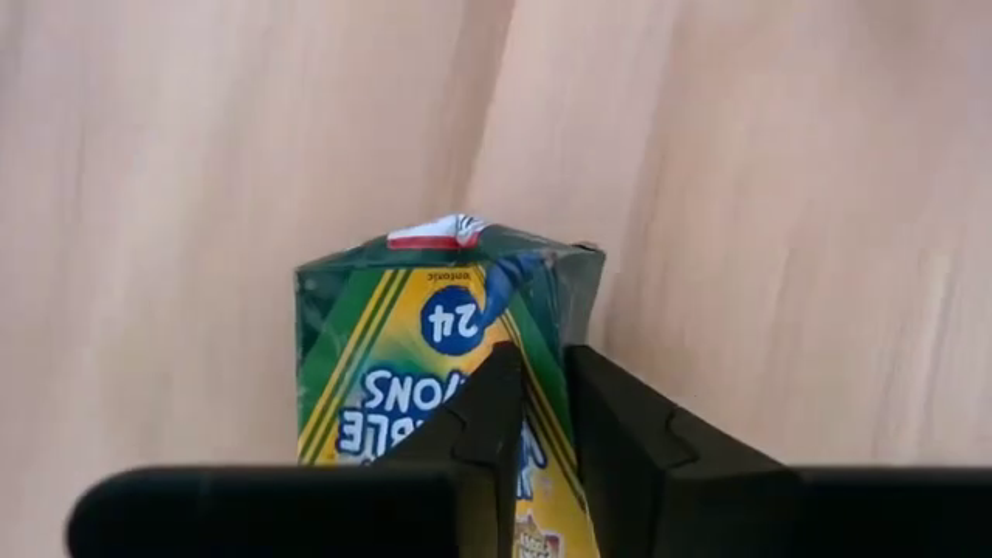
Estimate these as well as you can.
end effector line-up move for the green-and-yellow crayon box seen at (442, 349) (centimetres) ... left by 2.1 / up by 0.9
